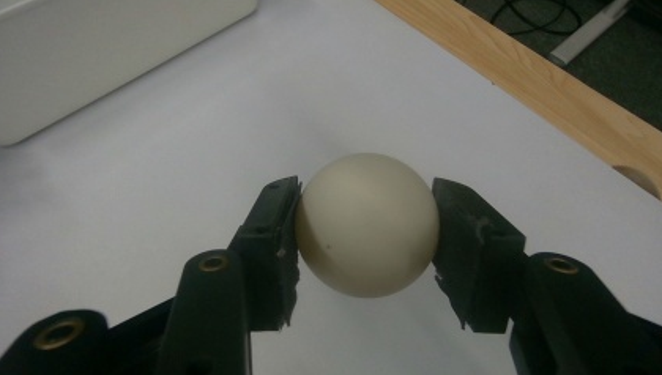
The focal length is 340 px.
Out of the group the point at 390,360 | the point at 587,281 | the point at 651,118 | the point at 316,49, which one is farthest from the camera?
the point at 651,118

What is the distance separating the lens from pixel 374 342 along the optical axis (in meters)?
0.22

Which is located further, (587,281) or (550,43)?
(550,43)

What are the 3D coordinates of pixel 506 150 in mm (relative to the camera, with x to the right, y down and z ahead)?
(152, -32, 296)

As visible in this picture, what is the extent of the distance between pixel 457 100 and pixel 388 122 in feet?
0.24

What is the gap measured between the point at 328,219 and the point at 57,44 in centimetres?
26.6

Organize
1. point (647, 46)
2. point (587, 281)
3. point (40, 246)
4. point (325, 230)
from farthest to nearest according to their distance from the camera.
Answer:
point (647, 46) → point (40, 246) → point (325, 230) → point (587, 281)

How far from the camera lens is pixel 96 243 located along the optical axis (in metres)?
0.24

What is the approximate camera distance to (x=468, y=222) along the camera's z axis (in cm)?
7.8

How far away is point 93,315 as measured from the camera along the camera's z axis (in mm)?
60

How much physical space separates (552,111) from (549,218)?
13.0 cm

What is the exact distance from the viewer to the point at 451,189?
0.10 m

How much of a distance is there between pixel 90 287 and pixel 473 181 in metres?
0.29

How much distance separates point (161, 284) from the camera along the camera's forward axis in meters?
0.23

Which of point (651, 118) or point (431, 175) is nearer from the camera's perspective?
point (431, 175)

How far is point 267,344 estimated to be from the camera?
22.1 centimetres

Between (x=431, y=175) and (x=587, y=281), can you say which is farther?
(x=431, y=175)

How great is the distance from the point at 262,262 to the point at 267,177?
202 mm

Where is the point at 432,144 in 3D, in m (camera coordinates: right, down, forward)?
(0.087, -0.037, 0.294)

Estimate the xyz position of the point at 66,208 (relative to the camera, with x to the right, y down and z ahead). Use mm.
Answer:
(-197, 16, 253)

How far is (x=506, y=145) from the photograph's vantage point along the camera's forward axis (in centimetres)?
29.8

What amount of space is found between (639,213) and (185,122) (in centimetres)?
38.1

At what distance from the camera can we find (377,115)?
305mm
